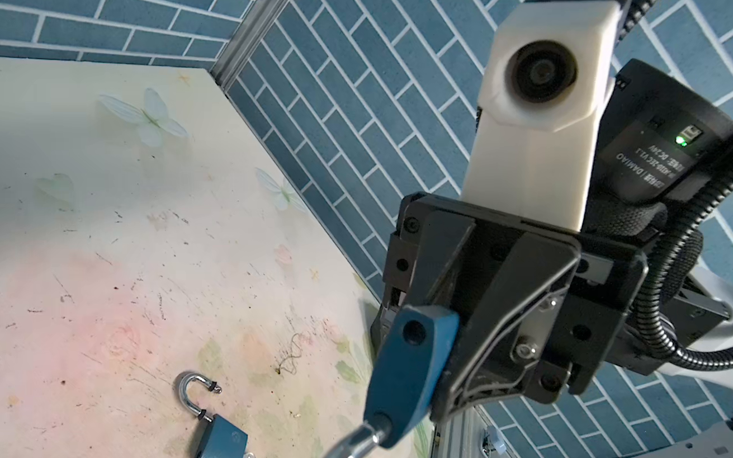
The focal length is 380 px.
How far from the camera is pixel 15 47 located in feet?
1.223

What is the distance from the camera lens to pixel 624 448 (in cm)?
75.0

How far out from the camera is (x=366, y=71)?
68.4 cm

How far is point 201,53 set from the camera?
650 millimetres

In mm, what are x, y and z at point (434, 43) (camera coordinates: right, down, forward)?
(97, -266, 647)

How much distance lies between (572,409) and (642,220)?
70.3 centimetres

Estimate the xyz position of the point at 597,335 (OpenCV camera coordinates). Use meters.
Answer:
(0.081, 0.037, 0.148)

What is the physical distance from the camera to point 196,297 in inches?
15.38

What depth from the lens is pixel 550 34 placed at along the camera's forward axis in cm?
11.8

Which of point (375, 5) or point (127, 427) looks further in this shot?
point (375, 5)

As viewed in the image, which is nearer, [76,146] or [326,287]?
[76,146]

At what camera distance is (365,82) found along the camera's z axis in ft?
2.262

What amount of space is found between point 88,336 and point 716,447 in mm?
582

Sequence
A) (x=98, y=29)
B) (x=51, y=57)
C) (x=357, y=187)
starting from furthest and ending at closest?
(x=357, y=187)
(x=98, y=29)
(x=51, y=57)

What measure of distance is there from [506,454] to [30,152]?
0.910 m

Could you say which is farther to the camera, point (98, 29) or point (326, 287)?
point (326, 287)

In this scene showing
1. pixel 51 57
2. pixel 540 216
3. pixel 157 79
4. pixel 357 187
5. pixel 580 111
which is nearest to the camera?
pixel 580 111

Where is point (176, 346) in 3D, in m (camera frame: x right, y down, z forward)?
(-0.190, 0.110, 0.340)

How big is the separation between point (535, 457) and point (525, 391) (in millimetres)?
811

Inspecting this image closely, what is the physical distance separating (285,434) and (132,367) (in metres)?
0.178

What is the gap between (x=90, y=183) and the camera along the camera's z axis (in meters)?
0.362

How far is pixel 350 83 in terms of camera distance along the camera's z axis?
69.6 centimetres

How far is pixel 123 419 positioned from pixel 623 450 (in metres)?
0.862
